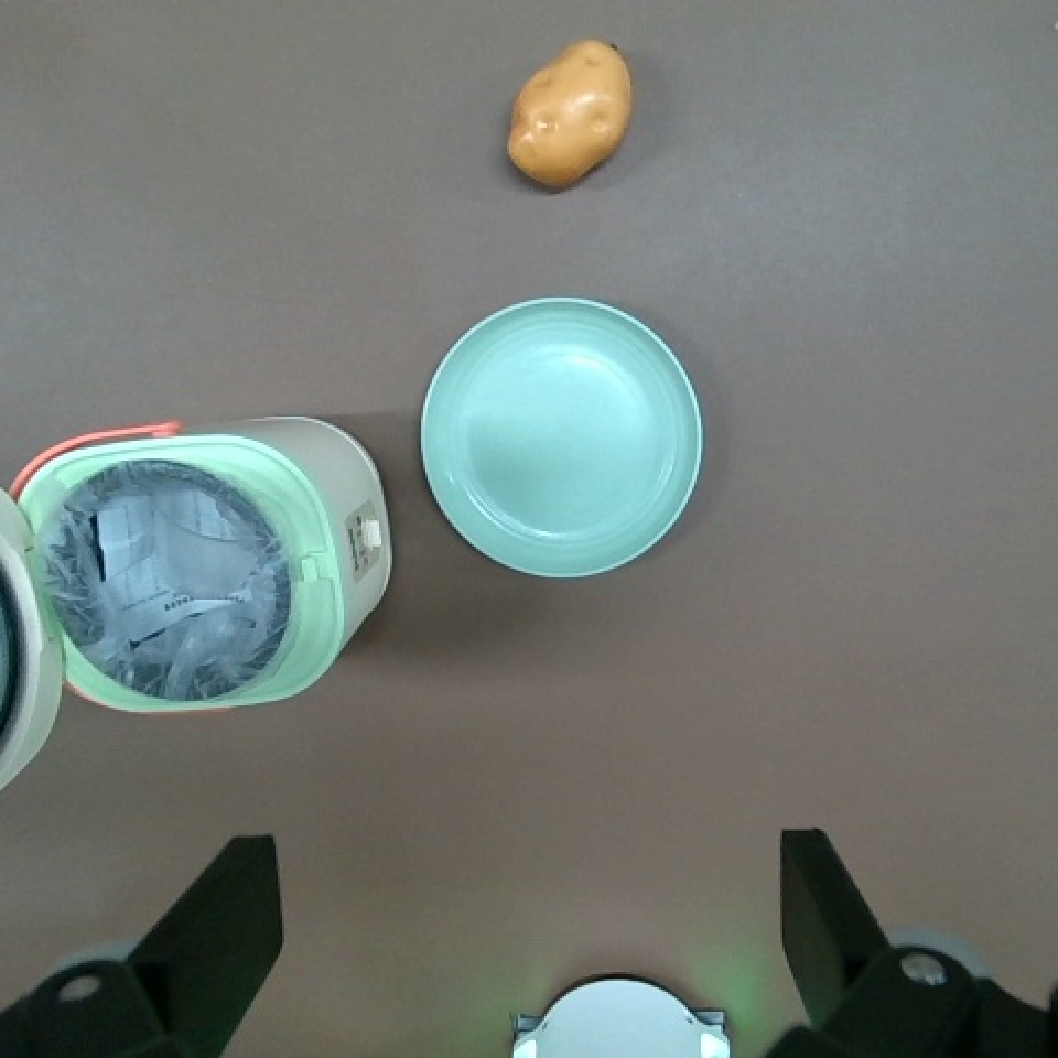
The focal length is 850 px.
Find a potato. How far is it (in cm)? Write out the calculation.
Location: (574, 104)
Endpoints: (514, 160), (627, 71)
Size in the image = √((627 - 514)² + (160 - 71)²) = 144 px
Actual size ≈ 8.9 cm
Distance from the camera = focal length × actual size / size in the image = 850 × 8.9 / 144 = 52.5 cm
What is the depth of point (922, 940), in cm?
70.8
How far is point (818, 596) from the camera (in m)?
0.64
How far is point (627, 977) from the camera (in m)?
0.73
